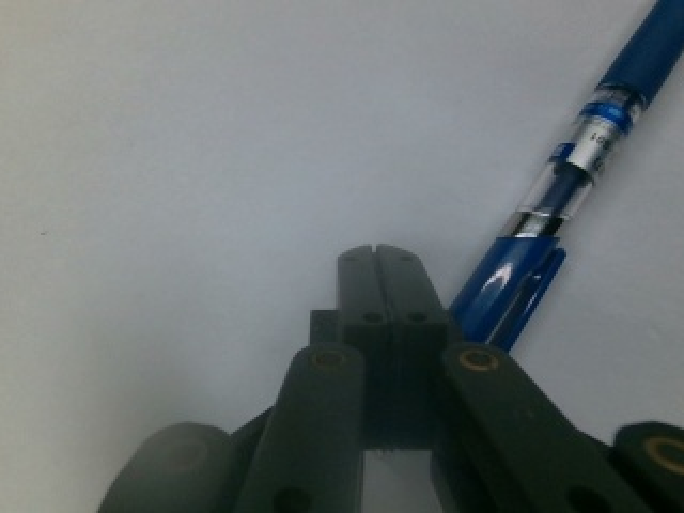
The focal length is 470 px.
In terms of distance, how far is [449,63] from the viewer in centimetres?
12.2

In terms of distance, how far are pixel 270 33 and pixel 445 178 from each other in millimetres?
66

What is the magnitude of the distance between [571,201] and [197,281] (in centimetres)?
9.3

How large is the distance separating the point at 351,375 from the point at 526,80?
3.62 inches

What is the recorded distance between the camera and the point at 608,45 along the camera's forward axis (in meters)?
0.115

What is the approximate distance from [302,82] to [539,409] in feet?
0.338

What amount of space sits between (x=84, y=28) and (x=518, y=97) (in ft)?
0.435

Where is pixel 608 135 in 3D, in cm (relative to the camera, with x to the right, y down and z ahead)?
(5.9, -2.7, 10.4)

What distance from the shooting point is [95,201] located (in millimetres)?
132

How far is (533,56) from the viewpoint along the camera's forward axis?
11.8 centimetres

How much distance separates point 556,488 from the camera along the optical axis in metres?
0.045

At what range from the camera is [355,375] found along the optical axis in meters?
0.065

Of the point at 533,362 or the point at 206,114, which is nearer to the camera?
the point at 533,362

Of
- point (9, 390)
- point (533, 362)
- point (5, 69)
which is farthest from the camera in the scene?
point (5, 69)

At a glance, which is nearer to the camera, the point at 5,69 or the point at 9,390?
the point at 9,390

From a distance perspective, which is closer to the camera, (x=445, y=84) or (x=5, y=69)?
(x=445, y=84)

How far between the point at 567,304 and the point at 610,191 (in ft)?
0.094

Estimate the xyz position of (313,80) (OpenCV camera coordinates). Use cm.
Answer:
(-0.8, -4.8, 12.7)

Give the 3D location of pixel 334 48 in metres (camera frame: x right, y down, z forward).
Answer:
(-0.002, -0.058, 0.128)

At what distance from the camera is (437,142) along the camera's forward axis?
0.387 feet

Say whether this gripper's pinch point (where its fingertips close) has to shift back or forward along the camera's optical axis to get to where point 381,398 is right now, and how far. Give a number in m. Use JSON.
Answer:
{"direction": "back", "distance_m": 0.036}

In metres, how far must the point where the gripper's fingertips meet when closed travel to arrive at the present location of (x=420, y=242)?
0.016

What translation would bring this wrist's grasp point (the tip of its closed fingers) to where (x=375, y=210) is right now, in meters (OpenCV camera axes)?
(0.002, -0.018, 0.005)

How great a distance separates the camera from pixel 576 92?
11.4 centimetres

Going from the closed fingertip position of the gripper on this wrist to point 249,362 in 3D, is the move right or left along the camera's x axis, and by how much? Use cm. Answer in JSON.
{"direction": "left", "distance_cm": 3.0}

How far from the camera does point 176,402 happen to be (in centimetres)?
11.7

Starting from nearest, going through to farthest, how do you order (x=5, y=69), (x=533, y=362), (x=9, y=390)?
(x=533, y=362) < (x=9, y=390) < (x=5, y=69)
